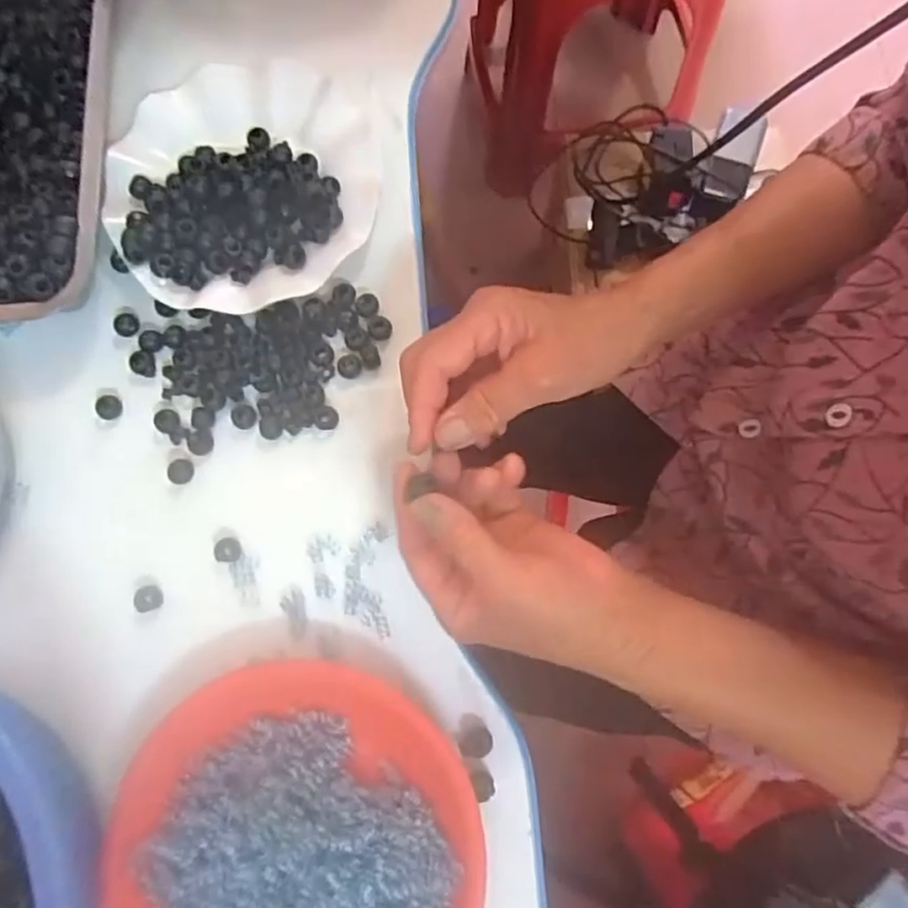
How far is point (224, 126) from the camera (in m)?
0.435
